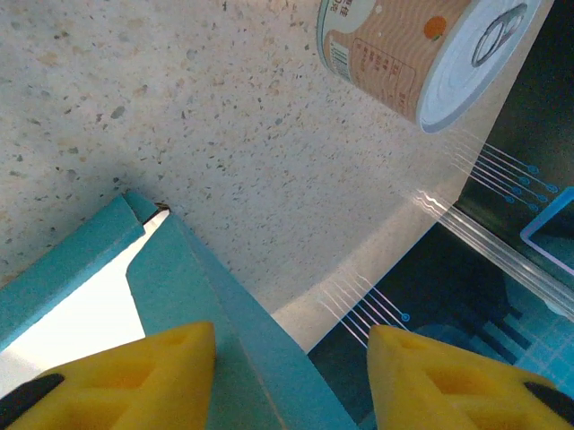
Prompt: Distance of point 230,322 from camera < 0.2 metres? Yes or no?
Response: Yes

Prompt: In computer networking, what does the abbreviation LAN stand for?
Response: Local area network

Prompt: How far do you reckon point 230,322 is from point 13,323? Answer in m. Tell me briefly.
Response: Roughly 0.081 metres.

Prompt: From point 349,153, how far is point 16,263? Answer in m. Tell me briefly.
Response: ~0.214 metres

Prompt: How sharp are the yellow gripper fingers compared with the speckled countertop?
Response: The yellow fingers look blurrier than the countertop.

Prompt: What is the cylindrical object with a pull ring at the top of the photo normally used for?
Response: Storing preserved food

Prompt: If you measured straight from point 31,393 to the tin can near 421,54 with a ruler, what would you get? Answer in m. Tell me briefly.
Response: Estimated: 0.148 metres.

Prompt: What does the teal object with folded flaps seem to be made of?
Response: Cardboard

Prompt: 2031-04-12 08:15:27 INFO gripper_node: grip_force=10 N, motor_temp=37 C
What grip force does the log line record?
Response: 10 N

